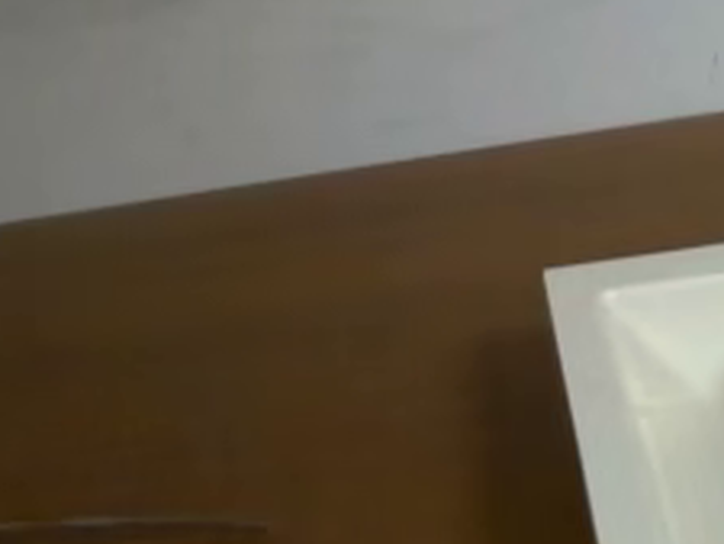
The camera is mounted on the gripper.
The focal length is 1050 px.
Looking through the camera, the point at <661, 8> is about 575 mm away.
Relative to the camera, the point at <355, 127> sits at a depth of 621 mm.
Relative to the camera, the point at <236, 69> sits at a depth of 609 mm.
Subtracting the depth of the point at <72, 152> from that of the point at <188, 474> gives -224 mm.
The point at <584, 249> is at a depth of 499 mm.
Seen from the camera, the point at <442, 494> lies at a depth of 374 mm.
